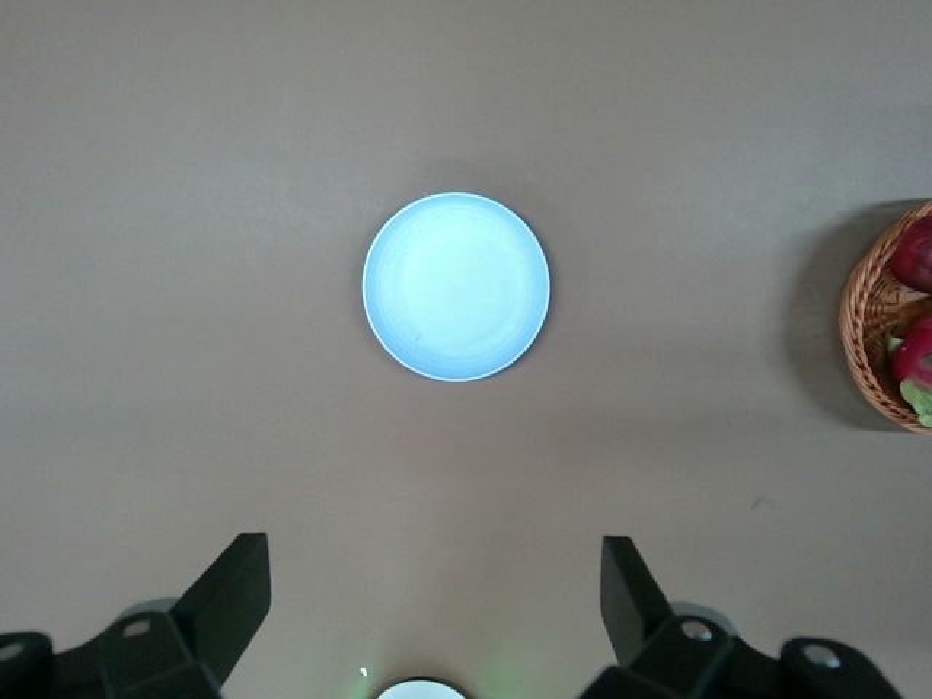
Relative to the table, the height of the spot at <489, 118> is 0 mm.
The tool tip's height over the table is 472 mm.
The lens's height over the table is 623 mm.
